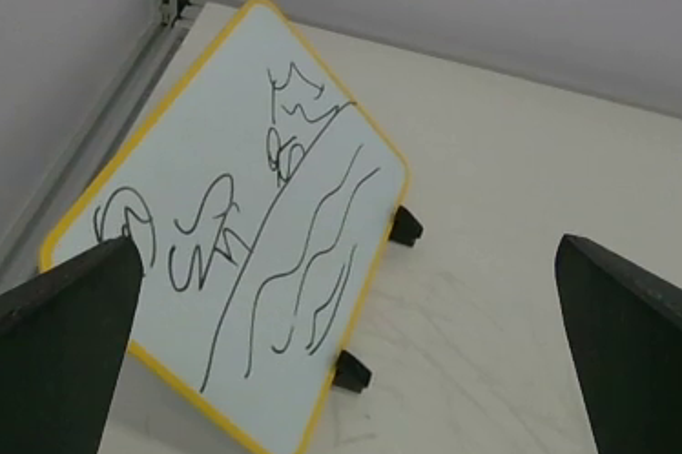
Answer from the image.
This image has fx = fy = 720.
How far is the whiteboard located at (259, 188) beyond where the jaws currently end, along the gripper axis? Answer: ~22.9 cm
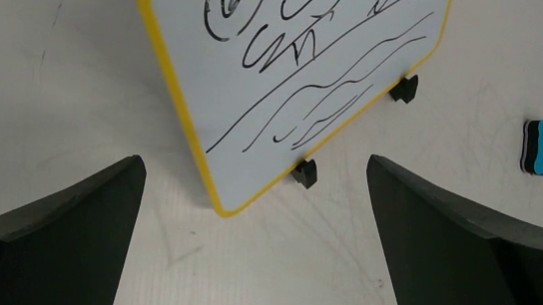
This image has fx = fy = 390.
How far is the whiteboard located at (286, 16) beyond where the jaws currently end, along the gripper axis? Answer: ~11.5 cm
